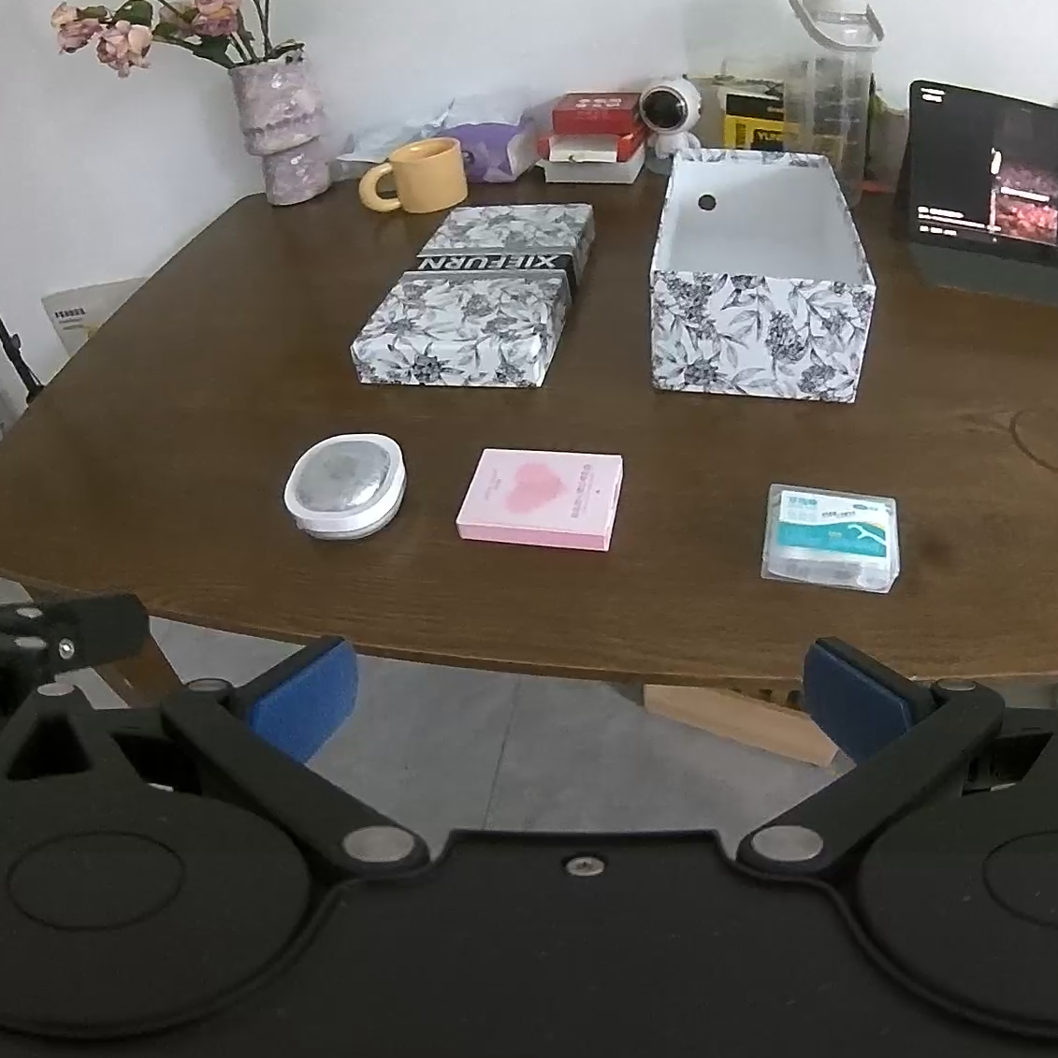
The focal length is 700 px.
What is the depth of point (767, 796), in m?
0.94
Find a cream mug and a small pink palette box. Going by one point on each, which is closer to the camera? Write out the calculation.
Cream mug: at (427, 172), depth: about 76.7 cm
Small pink palette box: at (526, 497), depth: about 41.8 cm
Depths: 41.8 < 76.7
Closer to the camera: small pink palette box
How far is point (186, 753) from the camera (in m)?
0.07
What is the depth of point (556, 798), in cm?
96.6
